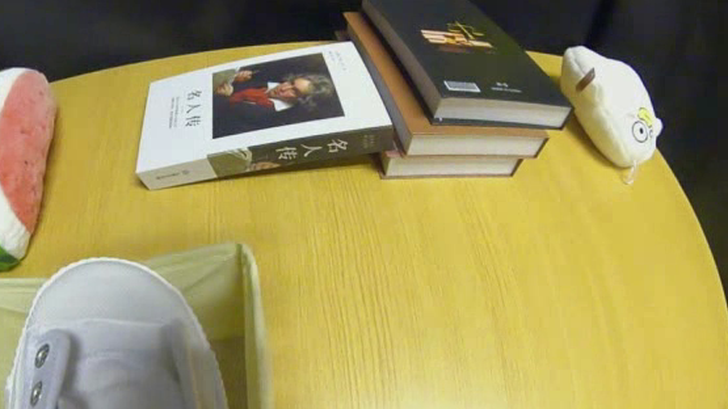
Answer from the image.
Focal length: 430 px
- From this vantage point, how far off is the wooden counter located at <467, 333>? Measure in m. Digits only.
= 0.383
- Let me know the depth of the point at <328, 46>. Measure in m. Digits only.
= 0.513
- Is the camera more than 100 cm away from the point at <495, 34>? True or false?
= false
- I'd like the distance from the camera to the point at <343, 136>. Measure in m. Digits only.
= 0.420
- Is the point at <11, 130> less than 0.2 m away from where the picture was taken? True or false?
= false
